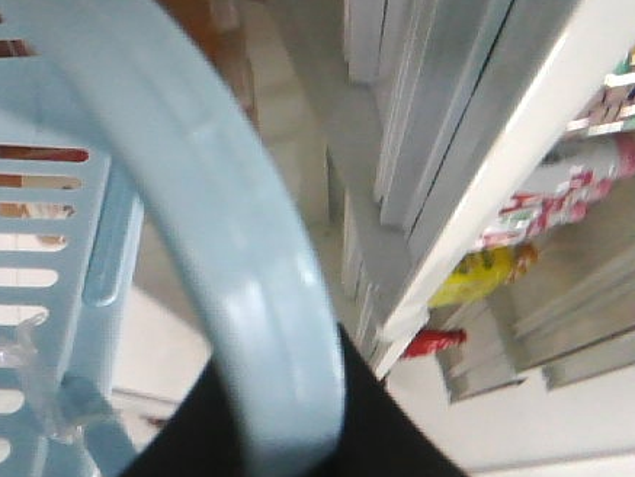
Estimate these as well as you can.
Point (378, 64) lies at roughly 534 mm from the camera.
As the crow flies, point (38, 245) to point (105, 381) is 71 mm.
Relative to the camera, point (355, 195) sits at a depth of 607 mm.
The z-distance from the camera to point (211, 125) is 76 mm.
Along the camera's viewing axis, point (50, 310) is 265 mm out.
A straight line from point (378, 64) to point (211, 125) would be 476 mm long.
The camera is separated from point (38, 245) by 286 mm.
